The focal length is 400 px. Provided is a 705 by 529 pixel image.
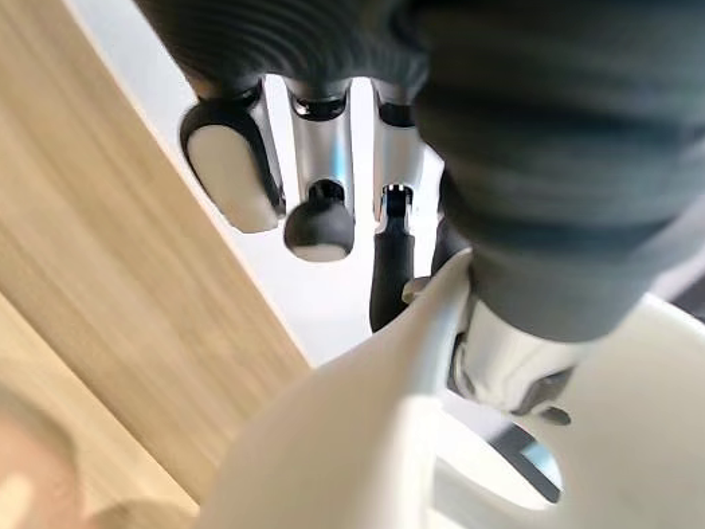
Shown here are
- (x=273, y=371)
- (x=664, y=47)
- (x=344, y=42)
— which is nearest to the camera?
(x=664, y=47)

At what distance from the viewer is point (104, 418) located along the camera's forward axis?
0.129m

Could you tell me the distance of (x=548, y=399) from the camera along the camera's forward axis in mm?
81

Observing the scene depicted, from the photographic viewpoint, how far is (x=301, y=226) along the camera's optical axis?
4.24 inches

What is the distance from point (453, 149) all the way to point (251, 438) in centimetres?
7.0

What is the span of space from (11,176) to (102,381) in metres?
0.064

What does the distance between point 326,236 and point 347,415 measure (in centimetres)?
5.1

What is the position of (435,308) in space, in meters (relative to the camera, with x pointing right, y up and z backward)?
(0.016, -0.008, -0.076)

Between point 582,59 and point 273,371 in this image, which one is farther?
point 273,371

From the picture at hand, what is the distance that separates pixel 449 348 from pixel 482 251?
18 millimetres

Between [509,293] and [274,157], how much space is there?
62 millimetres

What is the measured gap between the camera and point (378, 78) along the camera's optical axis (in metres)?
0.077

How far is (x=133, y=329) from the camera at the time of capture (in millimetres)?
129

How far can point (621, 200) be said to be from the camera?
53 mm

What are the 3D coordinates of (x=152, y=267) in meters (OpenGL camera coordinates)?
(-0.063, -0.001, -0.129)

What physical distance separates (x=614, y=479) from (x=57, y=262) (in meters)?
0.165

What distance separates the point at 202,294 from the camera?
5.34 inches

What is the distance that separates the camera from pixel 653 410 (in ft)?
0.220

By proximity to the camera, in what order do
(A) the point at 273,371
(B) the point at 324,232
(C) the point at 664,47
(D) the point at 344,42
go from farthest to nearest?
(A) the point at 273,371 > (B) the point at 324,232 > (D) the point at 344,42 > (C) the point at 664,47

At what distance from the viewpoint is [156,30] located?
0.069 m

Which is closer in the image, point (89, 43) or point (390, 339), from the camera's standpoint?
point (390, 339)

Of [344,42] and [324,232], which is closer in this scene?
[344,42]

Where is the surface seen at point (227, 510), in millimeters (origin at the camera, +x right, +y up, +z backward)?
(-24, -48, -78)
